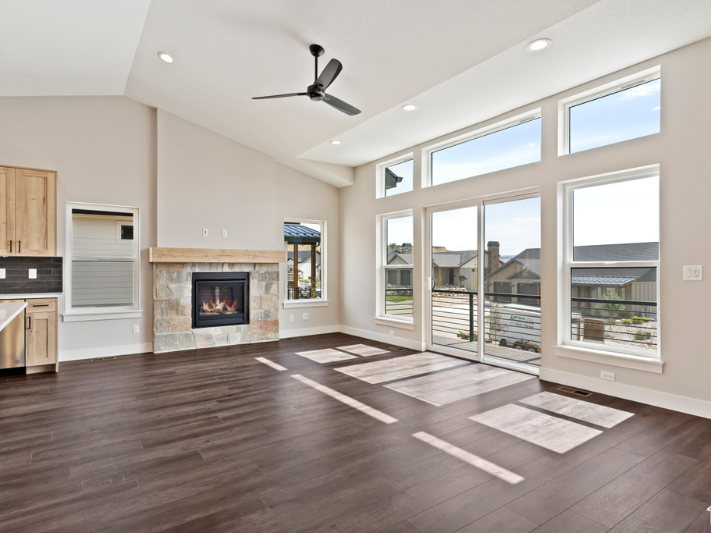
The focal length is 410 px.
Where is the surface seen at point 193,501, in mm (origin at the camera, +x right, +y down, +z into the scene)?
(-837, 1210, 2090)

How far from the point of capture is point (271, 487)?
2.24 m

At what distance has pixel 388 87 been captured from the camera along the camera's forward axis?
14.0 ft

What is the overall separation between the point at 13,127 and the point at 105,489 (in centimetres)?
495

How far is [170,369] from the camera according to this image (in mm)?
4818

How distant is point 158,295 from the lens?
5.80 m

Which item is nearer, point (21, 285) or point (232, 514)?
point (232, 514)

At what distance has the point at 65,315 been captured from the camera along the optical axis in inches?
207

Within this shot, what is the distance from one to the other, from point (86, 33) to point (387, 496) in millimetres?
4823

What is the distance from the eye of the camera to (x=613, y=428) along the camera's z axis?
10.3 ft

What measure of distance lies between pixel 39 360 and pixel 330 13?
478 cm

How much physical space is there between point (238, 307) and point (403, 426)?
417 centimetres

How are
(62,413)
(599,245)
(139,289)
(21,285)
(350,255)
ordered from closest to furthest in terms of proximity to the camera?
(62,413) < (599,245) < (21,285) < (139,289) < (350,255)

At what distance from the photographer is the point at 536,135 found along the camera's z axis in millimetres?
4685

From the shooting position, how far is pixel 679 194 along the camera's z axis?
11.6 feet

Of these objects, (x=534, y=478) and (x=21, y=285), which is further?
(x=21, y=285)

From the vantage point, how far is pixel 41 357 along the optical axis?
4583mm

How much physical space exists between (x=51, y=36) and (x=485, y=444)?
17.2ft

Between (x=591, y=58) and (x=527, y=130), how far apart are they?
121 cm

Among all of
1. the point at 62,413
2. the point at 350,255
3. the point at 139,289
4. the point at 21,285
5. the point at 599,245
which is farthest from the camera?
the point at 350,255

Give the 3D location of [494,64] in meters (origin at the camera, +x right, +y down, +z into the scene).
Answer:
(1.23, -1.79, 3.69)

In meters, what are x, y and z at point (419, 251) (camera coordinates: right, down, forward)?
(0.93, -0.22, 6.06)

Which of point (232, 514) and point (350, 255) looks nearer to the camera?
point (232, 514)
